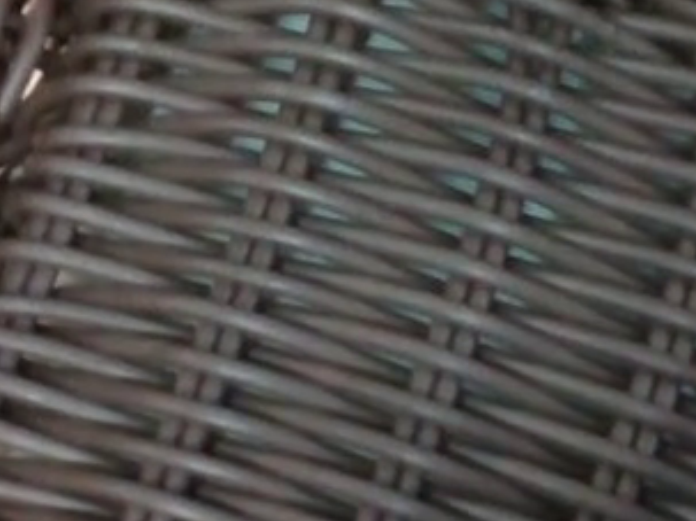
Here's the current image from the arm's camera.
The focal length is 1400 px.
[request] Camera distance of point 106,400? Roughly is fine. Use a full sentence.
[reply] The image puts point 106,400 at a depth of 164 mm.
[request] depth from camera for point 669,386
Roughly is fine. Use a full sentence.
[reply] Point 669,386 has a depth from the camera of 157 mm.
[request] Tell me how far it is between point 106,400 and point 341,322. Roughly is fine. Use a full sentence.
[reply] The distance of point 106,400 from point 341,322 is about 29 mm.
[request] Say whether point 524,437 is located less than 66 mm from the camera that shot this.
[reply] no
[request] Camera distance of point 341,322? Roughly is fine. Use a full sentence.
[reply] Seen from the camera, point 341,322 lies at a depth of 163 mm.
